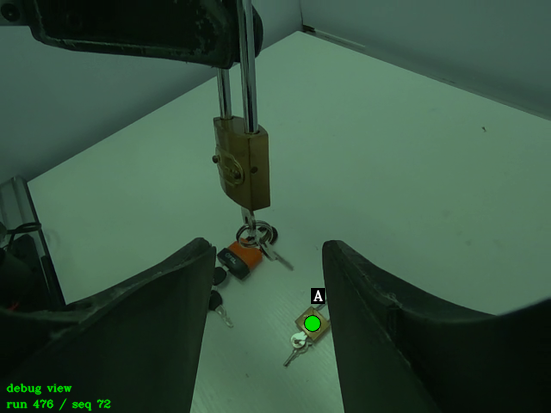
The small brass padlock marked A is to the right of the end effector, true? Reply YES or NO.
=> YES
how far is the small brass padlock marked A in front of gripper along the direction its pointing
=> 53mm
